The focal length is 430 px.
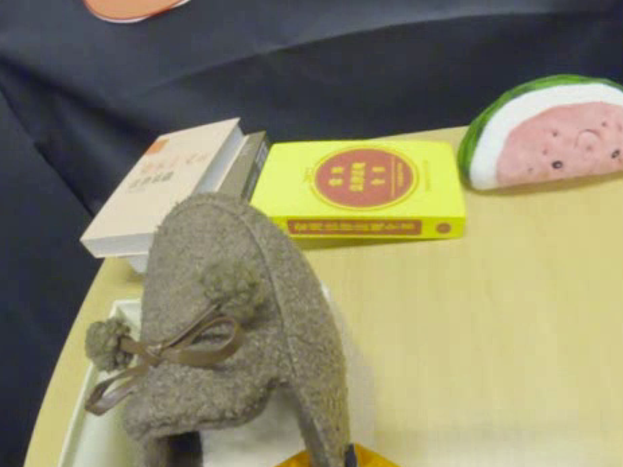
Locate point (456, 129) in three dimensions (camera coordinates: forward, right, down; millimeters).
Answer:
(701, 246, -208)

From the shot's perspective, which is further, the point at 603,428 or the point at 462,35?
the point at 462,35

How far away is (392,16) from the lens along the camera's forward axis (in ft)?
2.227

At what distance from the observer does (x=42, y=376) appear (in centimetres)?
87.4

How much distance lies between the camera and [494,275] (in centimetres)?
45.2

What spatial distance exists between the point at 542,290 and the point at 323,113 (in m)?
0.583

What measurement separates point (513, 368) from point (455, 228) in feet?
0.691

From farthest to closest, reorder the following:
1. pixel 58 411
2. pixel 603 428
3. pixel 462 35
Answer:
pixel 462 35 → pixel 58 411 → pixel 603 428

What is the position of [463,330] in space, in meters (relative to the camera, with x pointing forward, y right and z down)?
(0.407, 0.152, 0.111)

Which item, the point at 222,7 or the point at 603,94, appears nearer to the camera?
the point at 603,94

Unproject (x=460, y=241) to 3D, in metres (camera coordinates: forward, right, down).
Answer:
(0.506, 0.181, 0.010)

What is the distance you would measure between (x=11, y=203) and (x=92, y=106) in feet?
1.046

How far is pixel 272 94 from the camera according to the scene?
0.815 metres

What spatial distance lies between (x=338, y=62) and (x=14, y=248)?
853 mm

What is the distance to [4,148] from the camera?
80.9 centimetres

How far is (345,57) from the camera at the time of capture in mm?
745

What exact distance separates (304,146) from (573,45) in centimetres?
57.2

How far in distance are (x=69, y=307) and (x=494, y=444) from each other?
40.53 inches

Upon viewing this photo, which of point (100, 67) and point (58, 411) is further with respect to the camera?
point (100, 67)

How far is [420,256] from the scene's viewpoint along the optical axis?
0.505 metres

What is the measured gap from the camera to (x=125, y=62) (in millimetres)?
780

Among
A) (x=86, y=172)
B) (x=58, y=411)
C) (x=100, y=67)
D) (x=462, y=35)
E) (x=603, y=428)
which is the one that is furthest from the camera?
(x=86, y=172)

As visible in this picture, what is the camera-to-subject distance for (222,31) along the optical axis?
0.732 m
